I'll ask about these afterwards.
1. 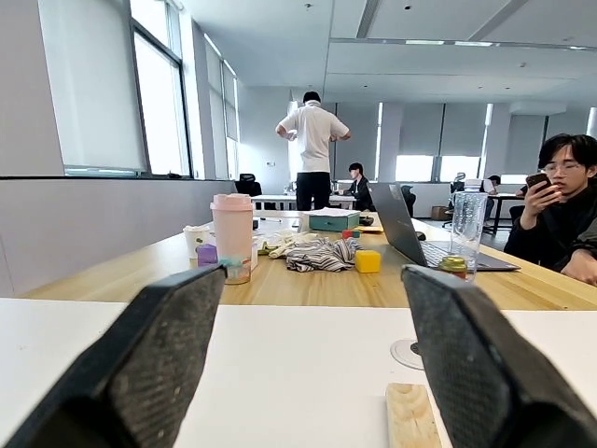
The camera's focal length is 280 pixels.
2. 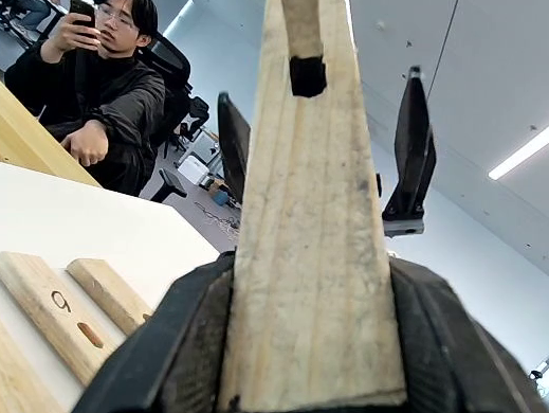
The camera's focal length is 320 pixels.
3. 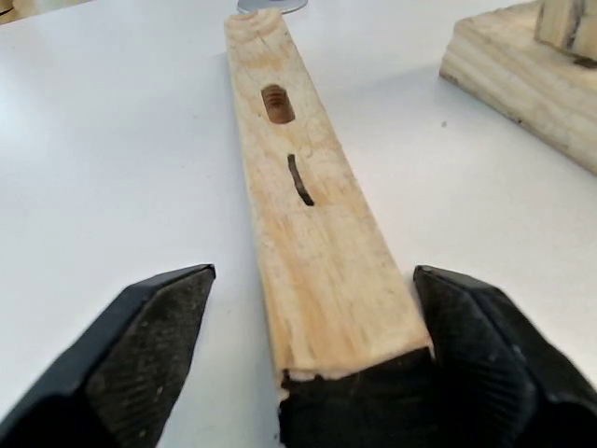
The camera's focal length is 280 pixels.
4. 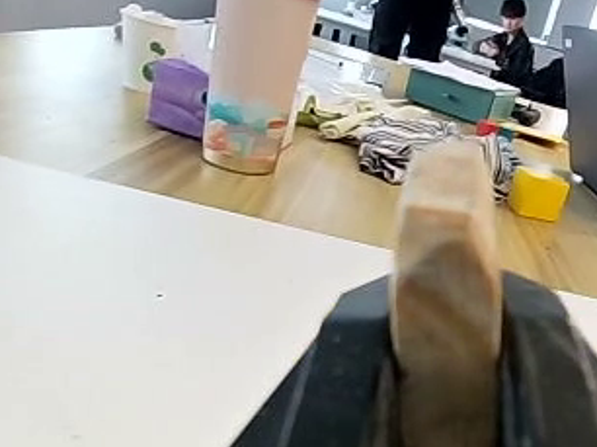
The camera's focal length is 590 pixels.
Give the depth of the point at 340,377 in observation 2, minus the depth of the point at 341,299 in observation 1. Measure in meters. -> -0.417
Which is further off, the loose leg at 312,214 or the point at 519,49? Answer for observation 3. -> point at 519,49
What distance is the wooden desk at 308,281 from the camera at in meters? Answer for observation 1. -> 0.571
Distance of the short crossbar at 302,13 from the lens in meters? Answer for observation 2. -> 0.096
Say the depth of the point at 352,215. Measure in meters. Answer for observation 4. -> 0.479
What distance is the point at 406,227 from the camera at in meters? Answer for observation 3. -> 0.106
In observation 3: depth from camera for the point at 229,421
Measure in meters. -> 0.076
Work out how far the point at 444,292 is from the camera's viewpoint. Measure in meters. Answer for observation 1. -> 0.070
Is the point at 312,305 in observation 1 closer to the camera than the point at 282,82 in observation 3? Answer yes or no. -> no
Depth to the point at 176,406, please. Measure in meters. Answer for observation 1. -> 0.067
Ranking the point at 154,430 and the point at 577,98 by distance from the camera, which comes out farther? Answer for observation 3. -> point at 577,98
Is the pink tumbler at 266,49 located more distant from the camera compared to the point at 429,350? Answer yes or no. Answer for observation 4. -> yes
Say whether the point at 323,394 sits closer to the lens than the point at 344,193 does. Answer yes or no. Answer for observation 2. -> yes
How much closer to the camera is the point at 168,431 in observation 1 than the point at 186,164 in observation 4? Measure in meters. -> 0.444
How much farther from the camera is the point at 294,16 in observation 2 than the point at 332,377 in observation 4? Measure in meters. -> 0.031
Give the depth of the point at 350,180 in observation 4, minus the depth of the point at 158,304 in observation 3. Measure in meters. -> 0.489
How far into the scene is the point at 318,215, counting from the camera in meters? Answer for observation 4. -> 0.465
